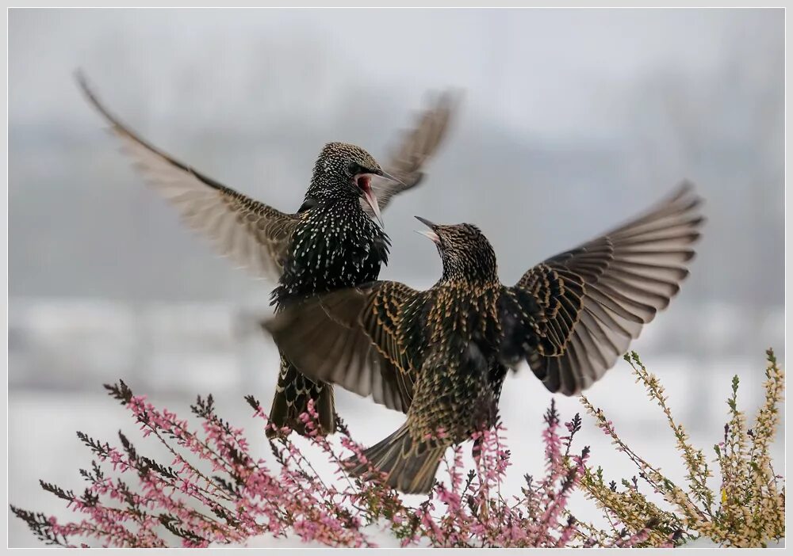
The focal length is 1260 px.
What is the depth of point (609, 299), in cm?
93.1
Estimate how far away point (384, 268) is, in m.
0.98
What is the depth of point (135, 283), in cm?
124.8
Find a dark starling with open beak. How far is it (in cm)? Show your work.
Location: (488, 330)
Edge pixels: (316, 378), (691, 254)
Apparent size = sqrt((691 - 316)^2 + (378 - 254)^2) = 395 px
Real size: about 29.0 cm
Depth = focal length * real size / apparent size = 1260 * 29.0 / 395 = 92.5 cm
